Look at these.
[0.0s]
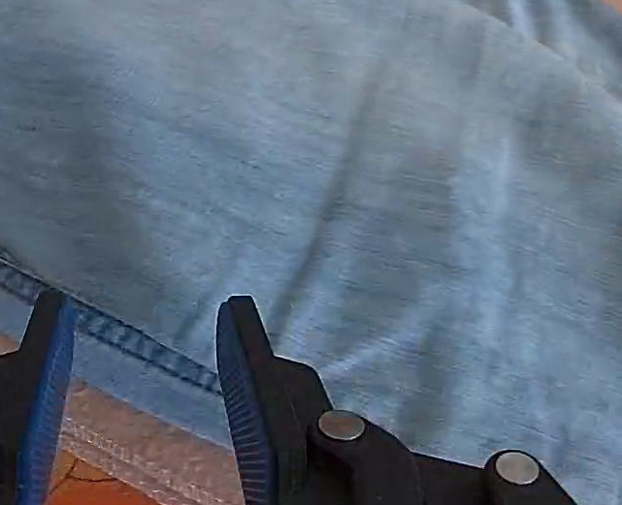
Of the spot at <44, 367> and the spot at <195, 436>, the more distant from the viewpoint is the spot at <195, 436>.
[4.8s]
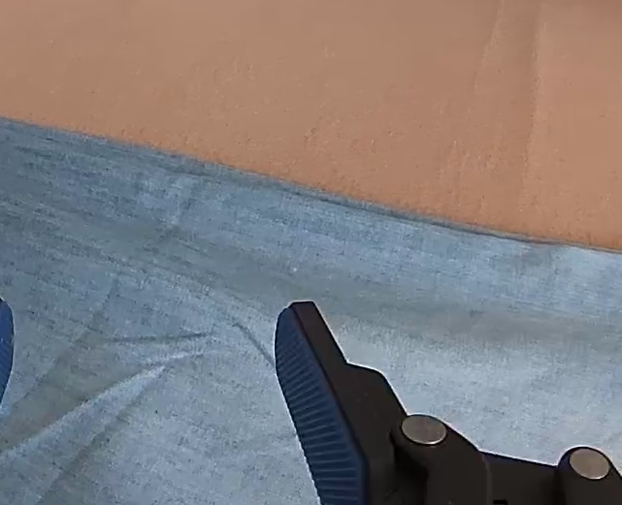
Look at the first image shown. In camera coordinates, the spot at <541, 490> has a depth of 78 millimetres.
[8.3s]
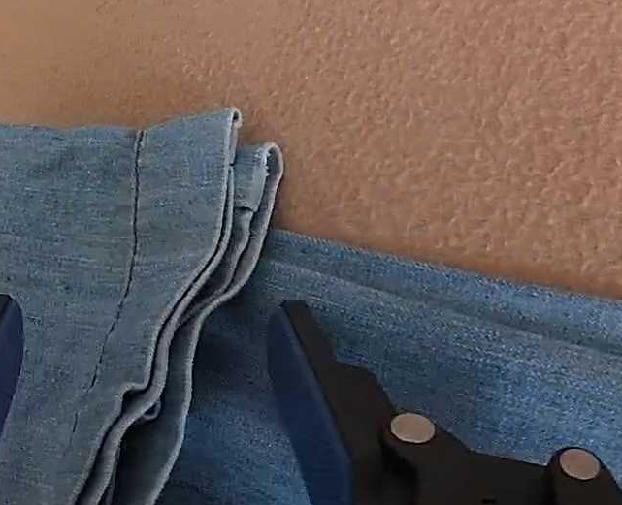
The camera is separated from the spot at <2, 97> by 205 millimetres.
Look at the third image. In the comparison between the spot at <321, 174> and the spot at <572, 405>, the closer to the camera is the spot at <572, 405>.
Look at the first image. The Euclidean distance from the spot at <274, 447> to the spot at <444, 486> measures 26 millimetres.
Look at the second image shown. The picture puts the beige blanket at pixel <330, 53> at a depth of 313 millimetres.
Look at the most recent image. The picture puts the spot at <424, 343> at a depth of 110 millimetres.
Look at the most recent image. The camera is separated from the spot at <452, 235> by 112 millimetres.
